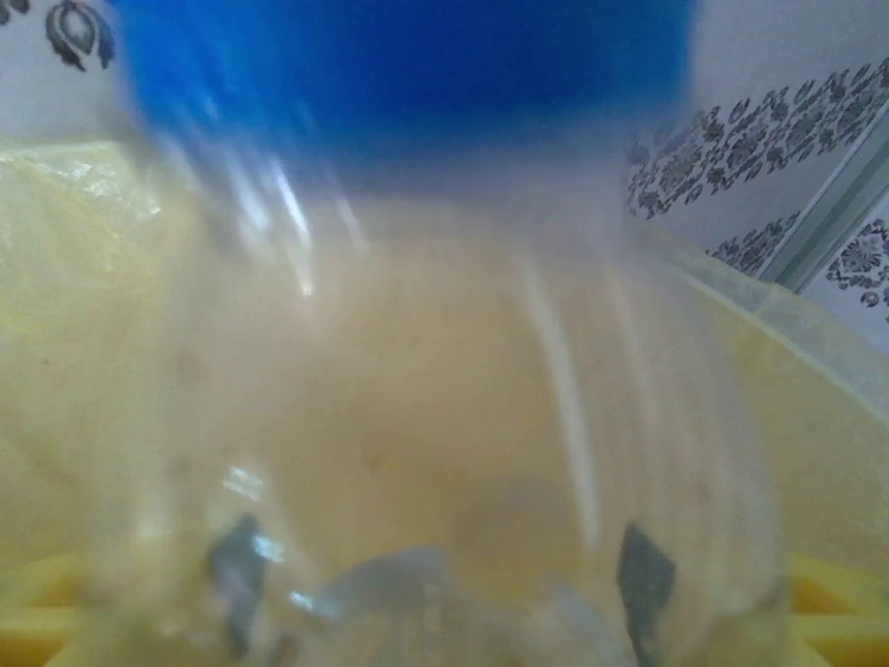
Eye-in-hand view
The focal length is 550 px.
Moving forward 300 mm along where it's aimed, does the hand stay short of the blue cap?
No
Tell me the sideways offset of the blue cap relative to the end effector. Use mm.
Left by 3 mm
